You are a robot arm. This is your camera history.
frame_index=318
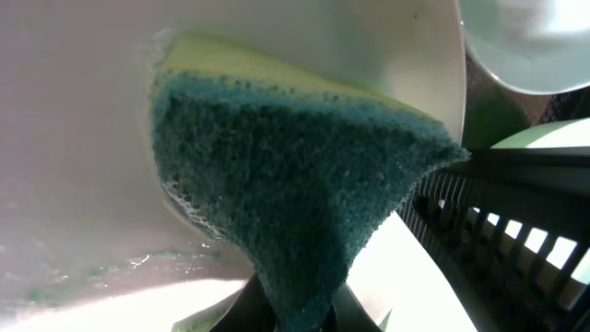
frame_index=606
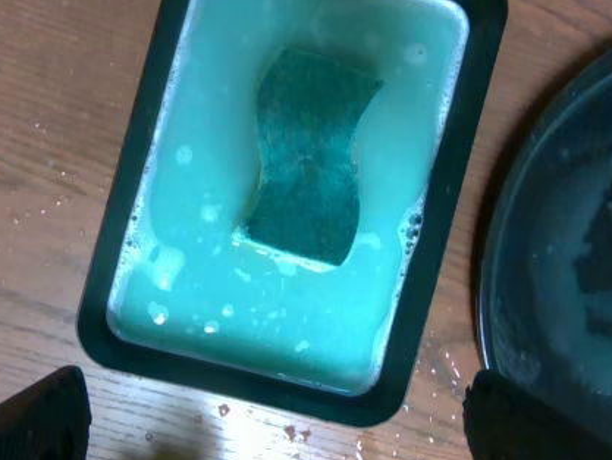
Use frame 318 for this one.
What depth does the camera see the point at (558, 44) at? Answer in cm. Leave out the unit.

13.2

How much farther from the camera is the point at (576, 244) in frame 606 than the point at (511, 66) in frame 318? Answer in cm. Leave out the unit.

19.5

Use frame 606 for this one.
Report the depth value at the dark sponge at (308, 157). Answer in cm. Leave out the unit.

29.1

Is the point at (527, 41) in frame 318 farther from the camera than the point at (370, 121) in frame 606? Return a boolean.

false

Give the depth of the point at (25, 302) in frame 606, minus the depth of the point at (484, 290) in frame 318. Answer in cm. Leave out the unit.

20.2

